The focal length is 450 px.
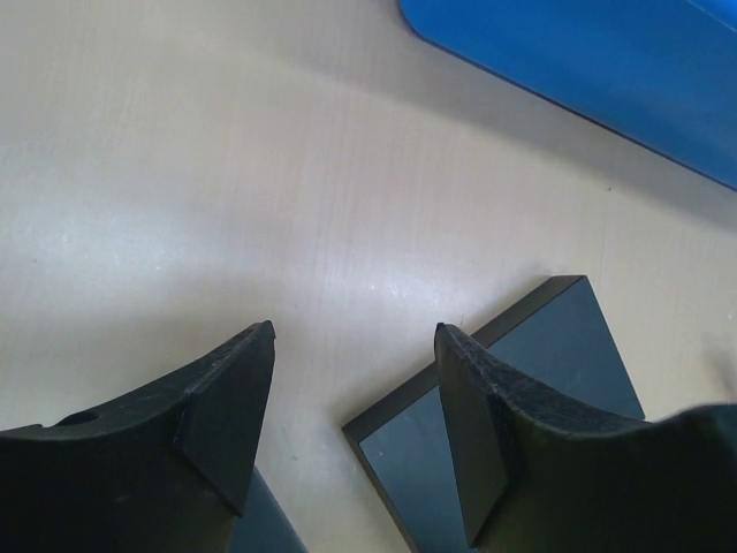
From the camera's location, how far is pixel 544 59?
0.718 ft

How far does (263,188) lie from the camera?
0.21 m

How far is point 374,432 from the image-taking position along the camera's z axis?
200mm

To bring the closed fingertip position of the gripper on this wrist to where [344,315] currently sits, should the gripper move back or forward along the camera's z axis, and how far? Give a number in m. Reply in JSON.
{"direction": "forward", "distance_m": 0.072}

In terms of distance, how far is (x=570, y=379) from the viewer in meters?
0.24

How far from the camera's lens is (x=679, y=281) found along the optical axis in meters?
0.31

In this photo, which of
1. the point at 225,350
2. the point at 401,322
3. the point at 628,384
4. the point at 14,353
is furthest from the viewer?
the point at 628,384

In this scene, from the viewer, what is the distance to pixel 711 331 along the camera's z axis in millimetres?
326

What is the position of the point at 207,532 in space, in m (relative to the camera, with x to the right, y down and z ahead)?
(-0.033, 0.050, 0.089)

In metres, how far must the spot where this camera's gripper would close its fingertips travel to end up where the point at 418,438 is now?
0.08

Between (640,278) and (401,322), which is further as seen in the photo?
(640,278)

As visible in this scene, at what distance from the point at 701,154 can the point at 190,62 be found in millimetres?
301

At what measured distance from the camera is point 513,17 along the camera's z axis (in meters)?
0.20

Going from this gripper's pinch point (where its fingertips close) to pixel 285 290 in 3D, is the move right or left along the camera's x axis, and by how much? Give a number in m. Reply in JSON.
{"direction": "left", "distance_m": 0.035}

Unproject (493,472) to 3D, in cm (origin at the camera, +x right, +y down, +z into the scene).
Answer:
(2.2, 3.4, 7.9)

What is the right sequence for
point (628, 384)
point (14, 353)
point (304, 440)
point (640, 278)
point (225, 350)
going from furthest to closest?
point (640, 278), point (628, 384), point (304, 440), point (14, 353), point (225, 350)

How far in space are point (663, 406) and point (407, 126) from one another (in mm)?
257

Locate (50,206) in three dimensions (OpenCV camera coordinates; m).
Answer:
(-0.128, -0.030, 0.177)

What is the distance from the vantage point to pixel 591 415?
72mm

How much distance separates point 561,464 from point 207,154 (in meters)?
0.19

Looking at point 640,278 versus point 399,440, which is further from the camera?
point 640,278

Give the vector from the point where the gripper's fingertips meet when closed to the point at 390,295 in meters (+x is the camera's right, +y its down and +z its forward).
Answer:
(0.016, -0.010, 0.082)

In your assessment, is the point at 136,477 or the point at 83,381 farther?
the point at 83,381

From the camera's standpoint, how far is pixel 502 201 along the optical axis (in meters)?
0.26

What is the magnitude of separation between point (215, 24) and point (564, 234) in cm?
22.0

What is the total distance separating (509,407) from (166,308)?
6.30 inches
